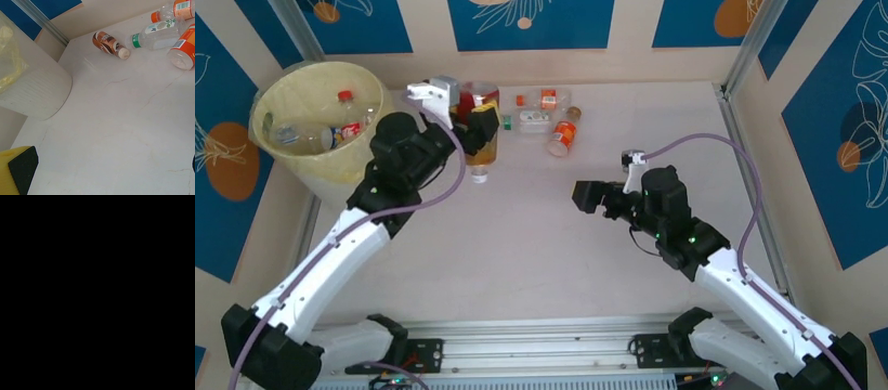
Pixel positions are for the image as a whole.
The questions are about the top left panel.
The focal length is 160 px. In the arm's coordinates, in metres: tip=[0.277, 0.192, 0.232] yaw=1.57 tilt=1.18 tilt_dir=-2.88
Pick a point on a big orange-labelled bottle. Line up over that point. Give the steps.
Big orange-labelled bottle: pixel (191, 45)
Where the gripper would land: (193, 191)
Error right in the picture ≈ 0.075 m
Error up in the picture ≈ 0.238 m
Picture right, in the arm's axes = (cos(yaw), sin(yaw)) = (cos(1.57), sin(1.57)) = (0.001, 1.000)
Picture up, in the arm's axes = (-sin(yaw), cos(yaw)) = (-1.000, 0.001)
Move = error right × picture right + error up × picture up = 0.075 × (0.001, 1.000) + 0.238 × (-1.000, 0.001) = (-0.238, 0.075) m
Target = tip + move = (0.277, 0.192) + (-0.238, 0.075) = (0.039, 0.267) m
Length of the move = √((-0.238)² + 0.075²) = 0.250 m
Already lined up (within 0.02 m)? 0.250 ≥ 0.02, so no
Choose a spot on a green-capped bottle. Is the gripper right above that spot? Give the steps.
Green-capped bottle: pixel (158, 33)
Where the gripper would land: (193, 191)
Error right in the picture ≈ 0.023 m (measured in the arm's xy plane; from this camera angle, the point appears left of the landing spot)
Error up in the picture ≈ 0.330 m
Picture right, in the arm's axes = (cos(yaw), sin(yaw)) = (cos(1.57), sin(1.57)) = (0.001, 1.000)
Picture up, in the arm's axes = (-sin(yaw), cos(yaw)) = (-1.000, 0.001)
Move = error right × picture right + error up × picture up = 0.023 × (0.001, 1.000) + 0.330 × (-1.000, 0.001) = (-0.330, 0.023) m
Target = tip + move = (0.277, 0.192) + (-0.330, 0.023) = (-0.053, 0.215) m
Length of the move = √((-0.330)² + 0.023²) = 0.331 m
Lined up (within 0.02 m)? 0.331 ≥ 0.02, so no
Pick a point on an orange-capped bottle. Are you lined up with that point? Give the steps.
Orange-capped bottle: pixel (178, 9)
Where the gripper would land: (193, 191)
Error right in the picture ≈ 0.086 m (measured in the arm's xy plane; from this camera angle, the point appears left of the landing spot)
Error up in the picture ≈ 0.386 m
Picture right, in the arm's axes = (cos(yaw), sin(yaw)) = (cos(1.57), sin(1.57)) = (0.001, 1.000)
Picture up, in the arm's axes = (-sin(yaw), cos(yaw)) = (-1.000, 0.001)
Move = error right × picture right + error up × picture up = 0.086 × (0.001, 1.000) + 0.386 × (-1.000, 0.001) = (-0.386, 0.086) m
Target = tip + move = (0.277, 0.192) + (-0.386, 0.086) = (-0.109, 0.278) m
Length of the move = √((-0.386)² + 0.086²) = 0.395 m
Lined up (within 0.02 m)? 0.395 ≥ 0.02, so no
